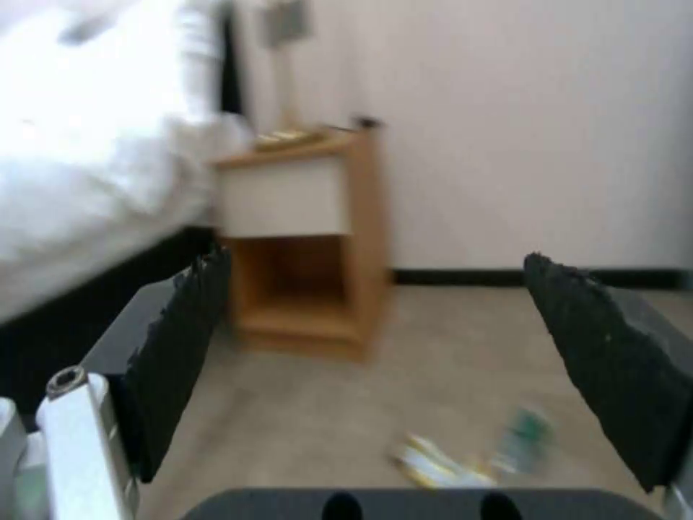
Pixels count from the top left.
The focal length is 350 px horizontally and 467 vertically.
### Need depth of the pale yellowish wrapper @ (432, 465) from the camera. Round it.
Measured from the camera, the pale yellowish wrapper @ (432, 465) is 0.64 meters away.

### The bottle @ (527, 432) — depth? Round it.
The camera is separated from the bottle @ (527, 432) by 0.63 meters.

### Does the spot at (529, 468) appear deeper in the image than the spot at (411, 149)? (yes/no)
no

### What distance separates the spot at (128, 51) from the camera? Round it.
The spot at (128, 51) is at a depth of 1.08 meters.

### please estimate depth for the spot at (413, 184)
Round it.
From the look of it, the spot at (413, 184) is 1.17 meters from the camera.

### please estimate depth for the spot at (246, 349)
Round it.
The estimated depth of the spot at (246, 349) from the camera is 1.09 meters.

